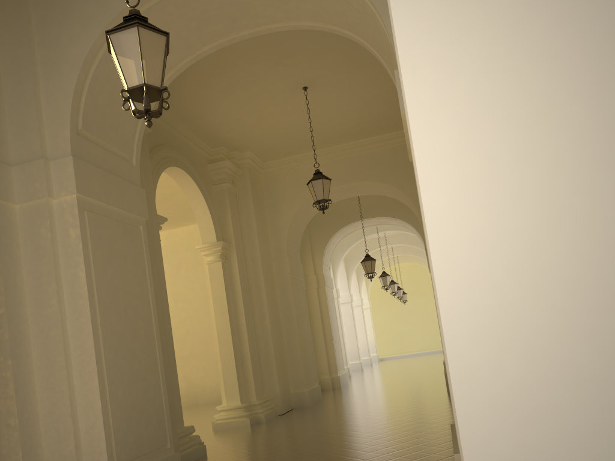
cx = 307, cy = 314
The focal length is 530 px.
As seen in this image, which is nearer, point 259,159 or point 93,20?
point 93,20

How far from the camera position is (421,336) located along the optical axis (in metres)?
39.2

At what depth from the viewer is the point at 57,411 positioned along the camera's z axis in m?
5.64

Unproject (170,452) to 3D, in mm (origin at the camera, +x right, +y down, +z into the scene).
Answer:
(-1777, 1802, 6840)

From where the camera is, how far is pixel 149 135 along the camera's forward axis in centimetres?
998

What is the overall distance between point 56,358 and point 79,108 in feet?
9.33

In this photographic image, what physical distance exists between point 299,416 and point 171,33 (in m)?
8.24

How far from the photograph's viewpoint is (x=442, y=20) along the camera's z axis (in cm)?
44

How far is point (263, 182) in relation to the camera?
1426 centimetres

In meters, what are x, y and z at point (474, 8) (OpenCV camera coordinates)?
(0.14, -0.25, 0.43)

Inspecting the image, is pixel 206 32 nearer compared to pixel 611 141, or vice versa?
pixel 611 141

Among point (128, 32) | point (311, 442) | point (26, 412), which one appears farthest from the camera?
point (311, 442)

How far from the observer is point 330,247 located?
1898cm

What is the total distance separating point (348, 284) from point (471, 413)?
88.8 feet

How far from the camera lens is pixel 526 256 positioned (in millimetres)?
419

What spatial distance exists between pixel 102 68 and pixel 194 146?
589cm

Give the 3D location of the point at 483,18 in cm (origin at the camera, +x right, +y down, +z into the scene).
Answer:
(14, -24, 43)

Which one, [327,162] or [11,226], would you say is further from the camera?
[327,162]

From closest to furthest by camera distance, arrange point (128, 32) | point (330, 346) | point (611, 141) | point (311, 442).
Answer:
point (611, 141)
point (128, 32)
point (311, 442)
point (330, 346)

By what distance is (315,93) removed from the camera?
1063 cm

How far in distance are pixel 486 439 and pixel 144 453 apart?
6.40 metres

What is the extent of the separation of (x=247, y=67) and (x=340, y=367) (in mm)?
11653

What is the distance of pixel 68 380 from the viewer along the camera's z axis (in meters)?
5.63
